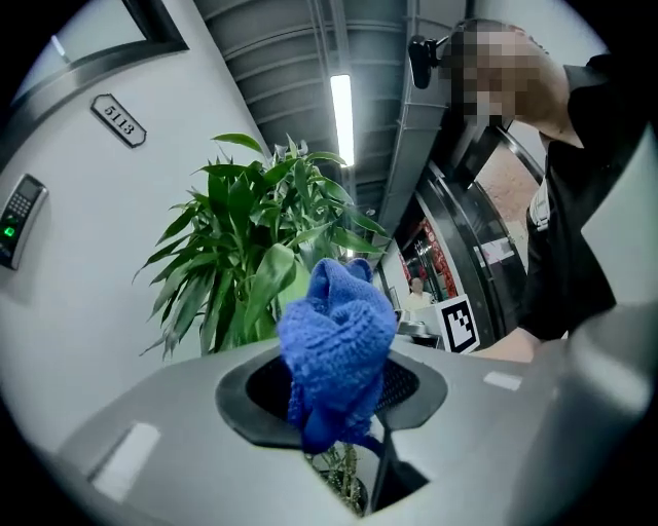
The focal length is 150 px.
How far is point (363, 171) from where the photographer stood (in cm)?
248.1

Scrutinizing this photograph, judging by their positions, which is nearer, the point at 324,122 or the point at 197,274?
the point at 197,274

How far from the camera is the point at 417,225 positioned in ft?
11.00

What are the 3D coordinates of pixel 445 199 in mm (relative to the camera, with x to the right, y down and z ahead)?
(1506, -767, 1625)

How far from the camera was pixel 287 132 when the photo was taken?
165.3 centimetres

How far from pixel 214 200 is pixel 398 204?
3.34 m

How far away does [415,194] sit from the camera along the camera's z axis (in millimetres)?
2712

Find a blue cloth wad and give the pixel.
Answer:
(336,338)

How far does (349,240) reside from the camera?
1.497 ft

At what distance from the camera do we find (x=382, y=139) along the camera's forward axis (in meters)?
1.92

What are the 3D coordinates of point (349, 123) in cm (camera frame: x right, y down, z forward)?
(24.8, -157.1, 143.9)

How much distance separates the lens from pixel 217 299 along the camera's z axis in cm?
20.6

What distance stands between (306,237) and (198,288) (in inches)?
7.85

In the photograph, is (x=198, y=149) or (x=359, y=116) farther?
(x=359, y=116)

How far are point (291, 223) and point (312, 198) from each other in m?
0.09

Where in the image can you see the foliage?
[257,247]

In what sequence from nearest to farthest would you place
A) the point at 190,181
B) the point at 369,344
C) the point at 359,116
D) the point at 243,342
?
the point at 369,344 → the point at 243,342 → the point at 190,181 → the point at 359,116

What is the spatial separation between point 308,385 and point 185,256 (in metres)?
0.36

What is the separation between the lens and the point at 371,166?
7.934ft
